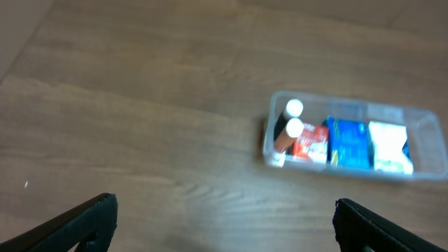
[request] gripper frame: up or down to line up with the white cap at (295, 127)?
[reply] down
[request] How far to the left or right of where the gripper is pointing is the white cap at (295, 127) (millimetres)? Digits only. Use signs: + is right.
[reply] +111
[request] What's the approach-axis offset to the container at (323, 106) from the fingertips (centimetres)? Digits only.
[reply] 36
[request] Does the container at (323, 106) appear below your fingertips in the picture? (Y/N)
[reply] N.
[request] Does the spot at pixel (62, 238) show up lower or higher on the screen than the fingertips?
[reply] Lower.
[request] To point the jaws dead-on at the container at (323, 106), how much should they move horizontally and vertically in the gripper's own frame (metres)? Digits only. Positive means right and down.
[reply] [+0.20, +0.09]
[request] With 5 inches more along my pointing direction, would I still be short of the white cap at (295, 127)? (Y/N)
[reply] Y.
